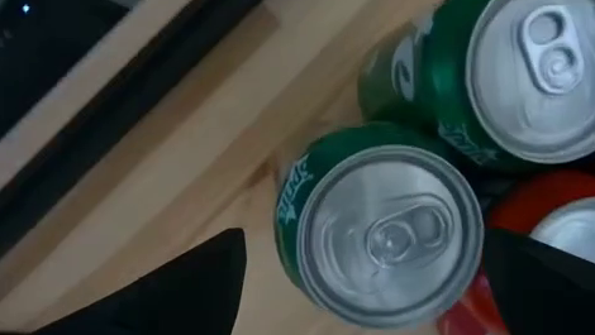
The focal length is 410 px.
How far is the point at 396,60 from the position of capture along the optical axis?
0.151 meters

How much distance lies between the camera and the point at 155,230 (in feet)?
0.762

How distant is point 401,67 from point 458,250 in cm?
6.8

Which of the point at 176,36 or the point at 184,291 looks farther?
the point at 176,36

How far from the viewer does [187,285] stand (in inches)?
2.91

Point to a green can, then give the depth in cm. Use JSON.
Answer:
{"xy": [377, 224], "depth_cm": 11.4}

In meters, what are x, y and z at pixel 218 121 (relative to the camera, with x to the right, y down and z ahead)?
(-0.043, -0.025, 0.226)

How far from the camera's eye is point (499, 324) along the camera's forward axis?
0.427ft

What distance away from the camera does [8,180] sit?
0.208 metres

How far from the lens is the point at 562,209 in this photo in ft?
0.382

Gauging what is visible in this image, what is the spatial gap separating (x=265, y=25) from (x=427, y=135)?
127 mm

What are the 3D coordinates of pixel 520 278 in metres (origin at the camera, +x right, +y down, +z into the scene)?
(0.048, 0.024, 0.085)

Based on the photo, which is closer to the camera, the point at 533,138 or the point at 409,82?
the point at 533,138

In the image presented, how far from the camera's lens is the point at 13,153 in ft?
0.689

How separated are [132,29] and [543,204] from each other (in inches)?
7.73

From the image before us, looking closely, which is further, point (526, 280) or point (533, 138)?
point (533, 138)

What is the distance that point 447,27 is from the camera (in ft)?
0.388

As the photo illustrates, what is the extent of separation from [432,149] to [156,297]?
0.088 meters

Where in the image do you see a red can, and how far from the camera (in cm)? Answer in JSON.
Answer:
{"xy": [580, 243], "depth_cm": 11.7}
